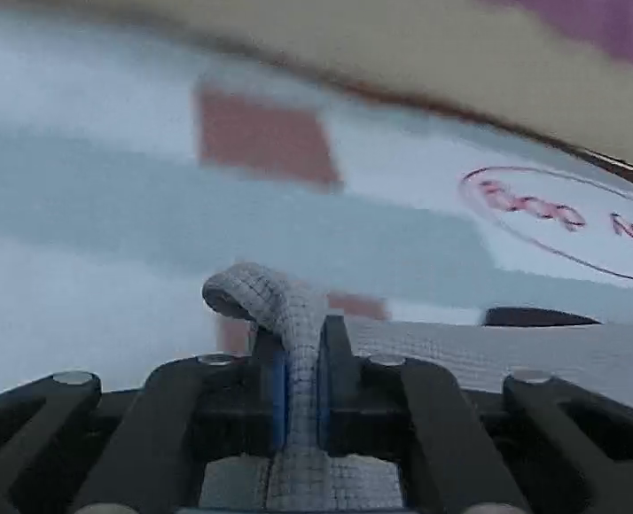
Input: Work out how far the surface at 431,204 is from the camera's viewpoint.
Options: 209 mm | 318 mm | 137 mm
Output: 318 mm
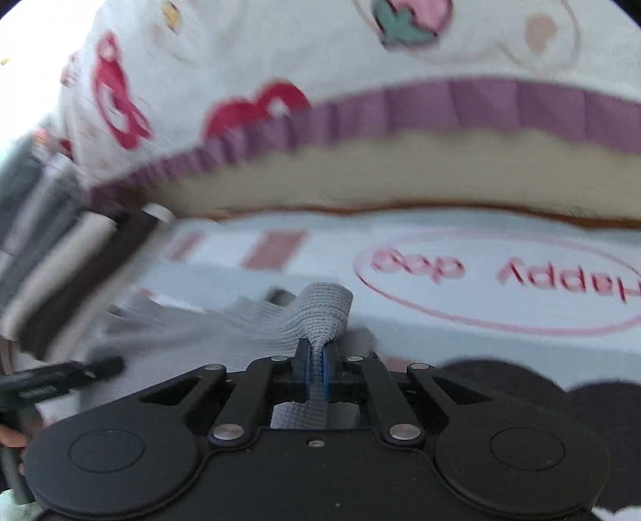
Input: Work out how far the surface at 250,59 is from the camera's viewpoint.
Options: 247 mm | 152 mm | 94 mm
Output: 247 mm
